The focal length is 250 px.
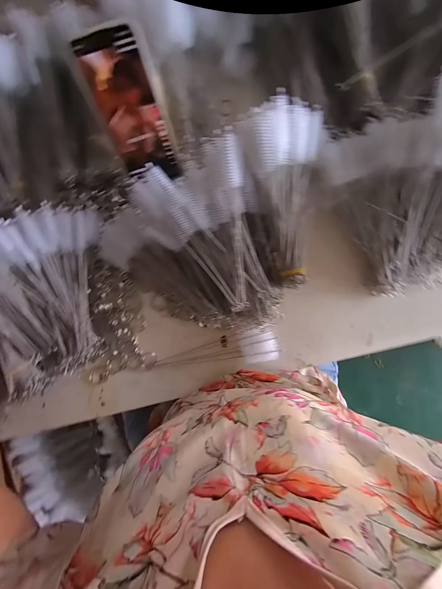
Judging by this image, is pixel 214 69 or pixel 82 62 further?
pixel 214 69

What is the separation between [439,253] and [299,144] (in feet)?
0.792

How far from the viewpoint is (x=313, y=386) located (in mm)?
353

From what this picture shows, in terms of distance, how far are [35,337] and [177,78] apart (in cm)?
40.7

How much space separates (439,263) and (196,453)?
0.386 m

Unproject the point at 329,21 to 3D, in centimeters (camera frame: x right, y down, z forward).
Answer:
(13.8, -34.6, 32.3)

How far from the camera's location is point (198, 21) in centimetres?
34.1

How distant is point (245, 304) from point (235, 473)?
0.610 ft

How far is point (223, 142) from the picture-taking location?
0.863 feet

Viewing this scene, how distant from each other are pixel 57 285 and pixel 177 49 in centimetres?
35.5

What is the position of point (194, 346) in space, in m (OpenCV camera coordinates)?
(-0.040, 0.078, 0.386)

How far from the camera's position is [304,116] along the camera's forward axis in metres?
0.281

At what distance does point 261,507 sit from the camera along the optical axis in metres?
0.171

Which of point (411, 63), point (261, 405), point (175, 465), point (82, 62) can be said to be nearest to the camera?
point (175, 465)

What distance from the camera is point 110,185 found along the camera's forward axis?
0.368 meters

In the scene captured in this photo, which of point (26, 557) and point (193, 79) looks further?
point (193, 79)

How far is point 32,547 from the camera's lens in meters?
0.276

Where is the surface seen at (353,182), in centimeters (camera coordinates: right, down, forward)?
(16.9, -14.2, 32.5)

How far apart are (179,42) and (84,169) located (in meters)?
0.211

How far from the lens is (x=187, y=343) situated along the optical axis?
0.386 meters

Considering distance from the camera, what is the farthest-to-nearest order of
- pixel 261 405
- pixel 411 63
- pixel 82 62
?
pixel 411 63
pixel 82 62
pixel 261 405

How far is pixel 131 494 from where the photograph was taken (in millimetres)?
220

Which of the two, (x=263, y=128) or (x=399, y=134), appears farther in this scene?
(x=399, y=134)
